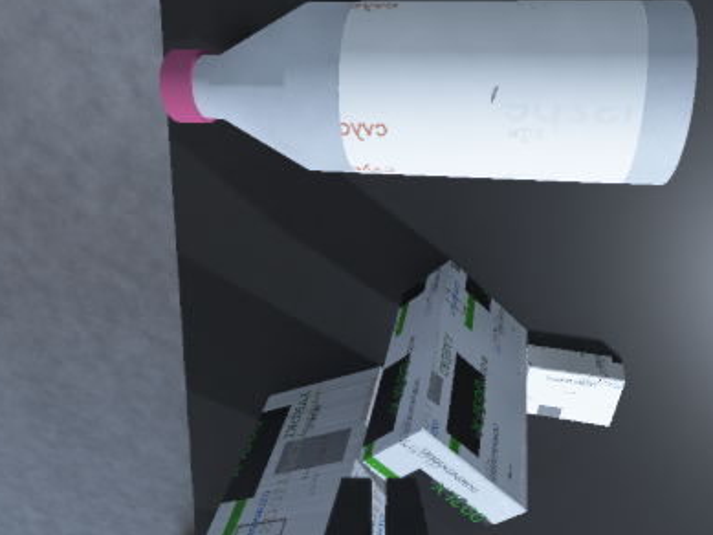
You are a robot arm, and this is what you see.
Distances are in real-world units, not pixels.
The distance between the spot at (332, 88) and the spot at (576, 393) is 222 mm.
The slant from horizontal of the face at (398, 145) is 17 deg.
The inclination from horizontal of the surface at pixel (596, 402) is 0 deg.
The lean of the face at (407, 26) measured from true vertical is 29 deg.
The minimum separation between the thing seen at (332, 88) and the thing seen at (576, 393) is 128 mm.
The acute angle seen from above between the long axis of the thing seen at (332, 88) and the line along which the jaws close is 3 deg.
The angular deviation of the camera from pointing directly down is 39 deg.
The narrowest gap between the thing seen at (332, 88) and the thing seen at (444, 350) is 71 mm.
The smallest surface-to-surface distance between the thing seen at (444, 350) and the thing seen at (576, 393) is 9 mm.
